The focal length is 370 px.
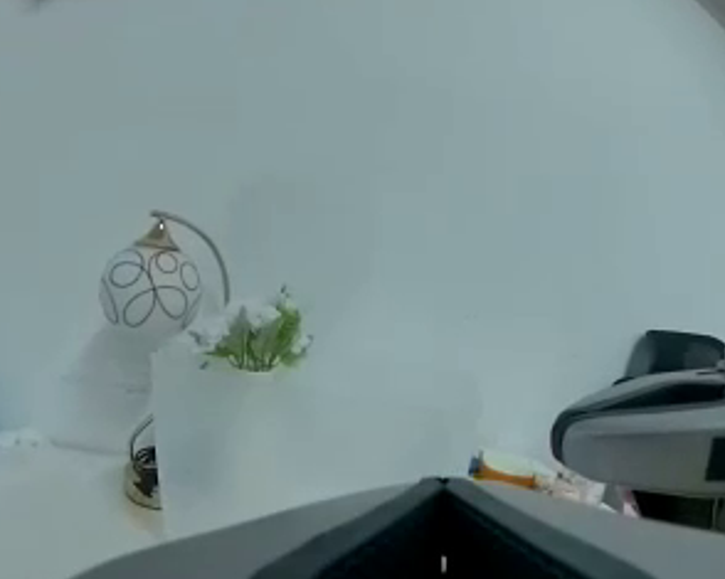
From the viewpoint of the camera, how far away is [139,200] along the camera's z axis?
60.7 cm

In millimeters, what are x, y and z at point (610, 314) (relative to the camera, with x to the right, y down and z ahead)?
(609, 61, 791)

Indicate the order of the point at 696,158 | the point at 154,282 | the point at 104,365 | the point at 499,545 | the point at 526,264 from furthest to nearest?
the point at 696,158, the point at 526,264, the point at 104,365, the point at 154,282, the point at 499,545

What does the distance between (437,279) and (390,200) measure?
175 millimetres

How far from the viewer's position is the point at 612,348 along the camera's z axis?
794 millimetres

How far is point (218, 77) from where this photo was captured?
62.9cm

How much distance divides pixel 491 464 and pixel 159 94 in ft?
2.987

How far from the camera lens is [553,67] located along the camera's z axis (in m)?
0.760

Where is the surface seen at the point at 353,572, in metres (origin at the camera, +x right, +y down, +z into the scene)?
(-0.004, 0.056, 0.064)

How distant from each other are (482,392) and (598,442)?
63.5 cm

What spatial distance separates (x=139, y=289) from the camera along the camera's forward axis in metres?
0.439

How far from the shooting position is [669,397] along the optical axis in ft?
0.482

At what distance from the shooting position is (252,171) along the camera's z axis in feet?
2.103

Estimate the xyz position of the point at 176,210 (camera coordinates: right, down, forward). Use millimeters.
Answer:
(-319, -133, 618)

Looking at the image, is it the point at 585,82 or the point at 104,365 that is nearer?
the point at 104,365

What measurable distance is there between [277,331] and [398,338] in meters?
0.244

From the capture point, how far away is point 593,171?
2.556 feet

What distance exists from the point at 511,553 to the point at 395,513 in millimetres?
29

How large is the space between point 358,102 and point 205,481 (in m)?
0.656

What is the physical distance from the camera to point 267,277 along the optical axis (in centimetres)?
64.5

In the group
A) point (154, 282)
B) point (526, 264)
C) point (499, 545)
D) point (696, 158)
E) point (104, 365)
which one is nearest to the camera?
point (499, 545)

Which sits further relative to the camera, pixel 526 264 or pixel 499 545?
pixel 526 264
